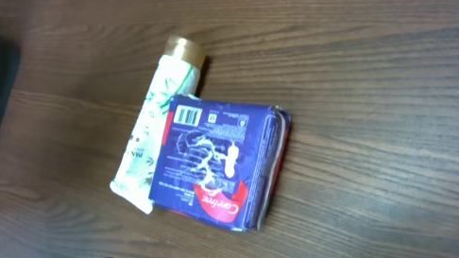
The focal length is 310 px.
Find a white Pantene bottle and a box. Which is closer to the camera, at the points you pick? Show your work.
White Pantene bottle: pixel (182, 59), depth ≈ 35.3 cm
Box: pixel (225, 137), depth ≈ 29.5 cm
Depths: 29.5 < 35.3
Answer: box
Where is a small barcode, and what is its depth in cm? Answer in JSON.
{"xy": [187, 116], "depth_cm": 31.6}
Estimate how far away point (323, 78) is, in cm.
32.8
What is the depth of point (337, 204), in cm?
30.5
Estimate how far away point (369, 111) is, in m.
0.305
